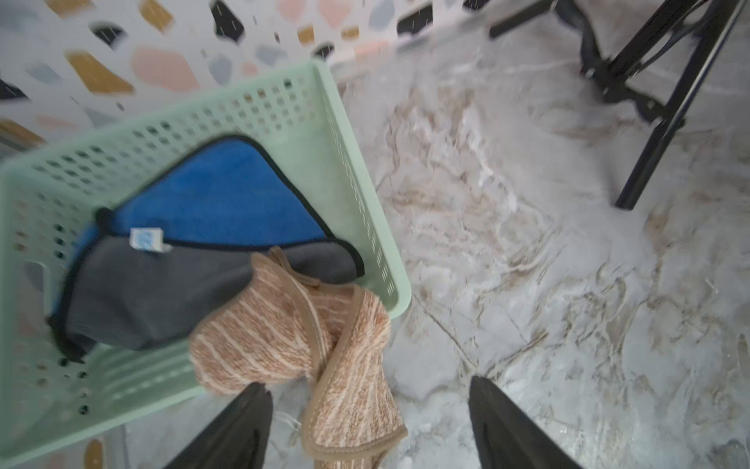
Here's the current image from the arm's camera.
**How close are the fingertips to the dishcloth at pixel (x=324, y=332), distance-wise?
(A) 277 mm
(B) 194 mm
(C) 136 mm
(D) 95 mm**
D

**How close are the fingertips to the grey cloth at pixel (x=154, y=292), distance-wise?
(A) 285 mm
(B) 132 mm
(C) 615 mm**
A

**How close are the fingertips to the blue cloth at pixel (x=219, y=194), distance-wise?
(A) 493 mm
(B) 838 mm
(C) 290 mm**
C

**How close are the fingertips to the basket at pixel (x=365, y=194), distance-wise?
(A) 346 mm
(B) 155 mm
(C) 518 mm
(D) 231 mm**
B

